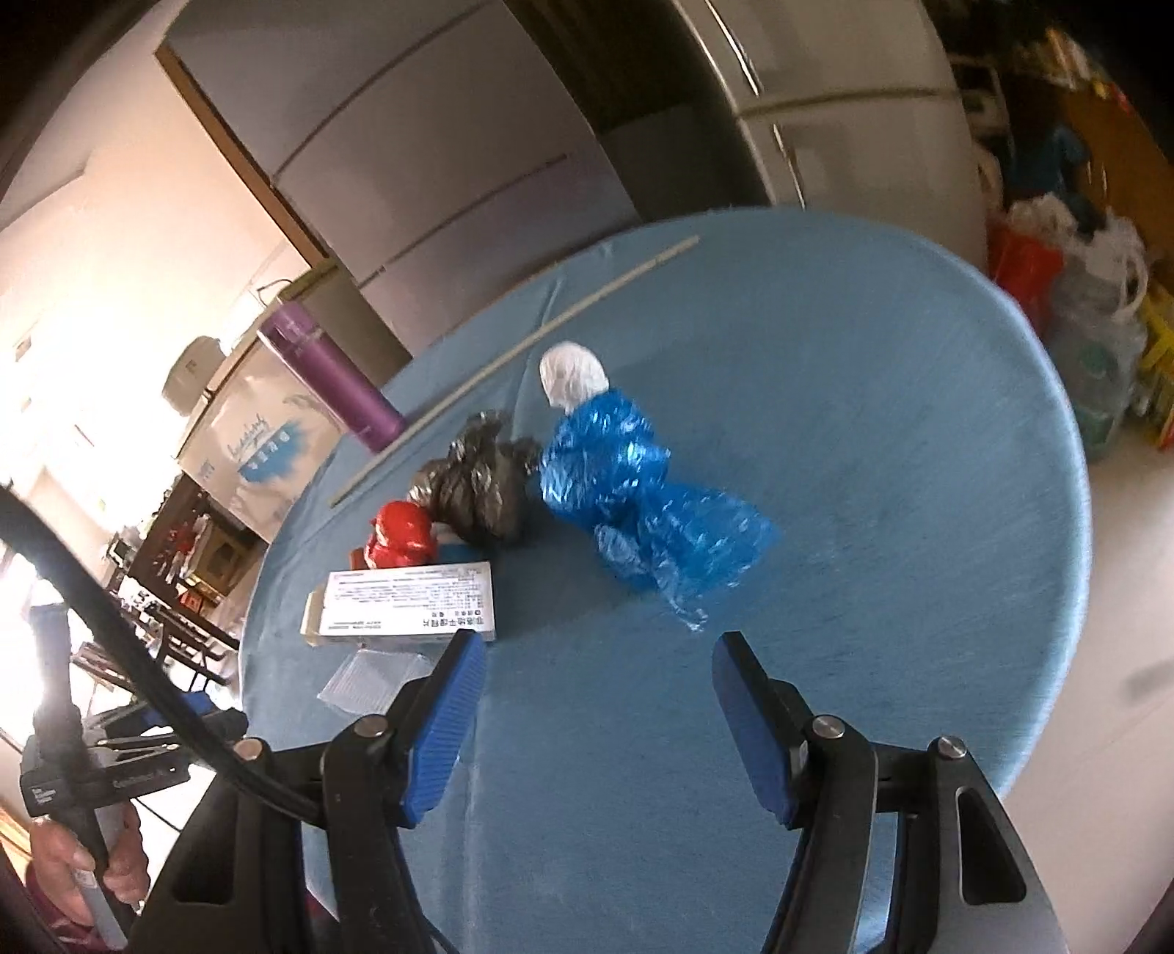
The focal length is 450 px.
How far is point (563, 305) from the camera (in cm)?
51.4
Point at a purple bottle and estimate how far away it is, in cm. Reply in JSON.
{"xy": [331, 375], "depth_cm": 43.7}
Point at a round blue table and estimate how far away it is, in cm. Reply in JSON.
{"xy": [918, 412], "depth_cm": 19.6}
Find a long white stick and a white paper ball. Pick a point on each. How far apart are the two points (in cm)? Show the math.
Long white stick: pixel (498, 363), depth ≈ 48.1 cm
White paper ball: pixel (573, 375), depth ≈ 30.9 cm
Difference in the image plane ≈ 11.8 cm
Depth difference = 48.1 - 30.9 = 17.2 cm
Straight-line distance = √(difference in the image plane² + depth difference²) = √(11.8² + 17.2²) = 20.9 cm
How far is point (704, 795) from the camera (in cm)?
14.6
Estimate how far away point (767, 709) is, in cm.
7.8
